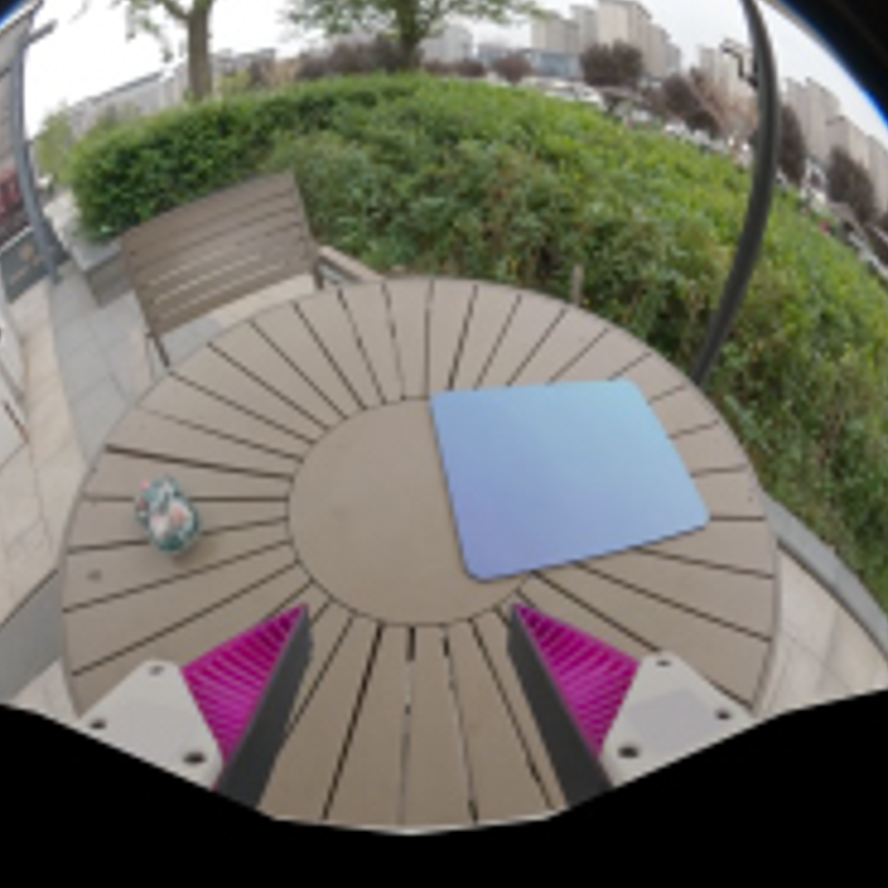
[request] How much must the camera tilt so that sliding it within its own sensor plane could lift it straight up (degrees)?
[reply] around 50 degrees
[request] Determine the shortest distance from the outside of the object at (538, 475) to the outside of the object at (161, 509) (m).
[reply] around 0.230m
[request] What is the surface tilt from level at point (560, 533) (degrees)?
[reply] around 2 degrees
